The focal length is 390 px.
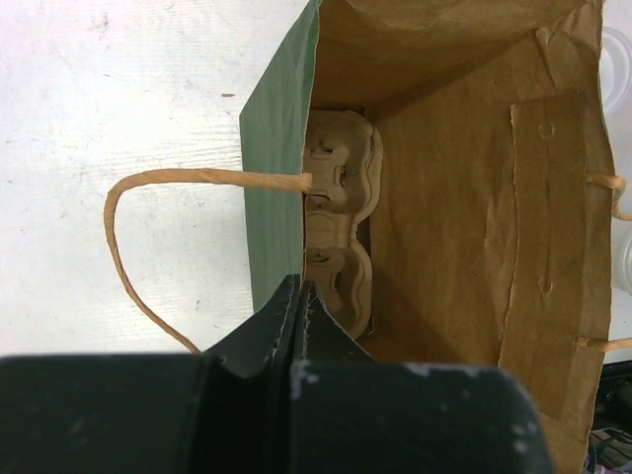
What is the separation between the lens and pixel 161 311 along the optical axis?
15.58 inches

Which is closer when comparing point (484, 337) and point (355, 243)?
point (484, 337)

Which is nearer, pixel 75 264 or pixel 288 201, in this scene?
pixel 288 201

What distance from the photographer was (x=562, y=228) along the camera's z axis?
0.173 metres

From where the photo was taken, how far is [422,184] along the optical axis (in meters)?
0.274

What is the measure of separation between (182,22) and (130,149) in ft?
0.425

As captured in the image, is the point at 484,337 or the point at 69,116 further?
the point at 69,116

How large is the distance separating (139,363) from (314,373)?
15 millimetres

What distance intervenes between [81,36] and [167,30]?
0.076m

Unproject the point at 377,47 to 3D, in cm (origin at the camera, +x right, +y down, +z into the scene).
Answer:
(3.2, -9.8, 19.5)

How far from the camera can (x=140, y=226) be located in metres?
0.381

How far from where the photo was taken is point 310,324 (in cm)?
9.6

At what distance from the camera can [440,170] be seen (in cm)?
25.5

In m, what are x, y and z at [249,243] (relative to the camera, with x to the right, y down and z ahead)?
(-0.063, 0.002, 0.382)

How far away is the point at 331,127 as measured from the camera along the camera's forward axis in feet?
1.103

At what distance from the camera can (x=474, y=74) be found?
211 millimetres

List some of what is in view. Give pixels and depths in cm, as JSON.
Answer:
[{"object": "brown cardboard carrier", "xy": [339, 222], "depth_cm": 35.2}]

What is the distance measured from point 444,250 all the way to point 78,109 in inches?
13.71
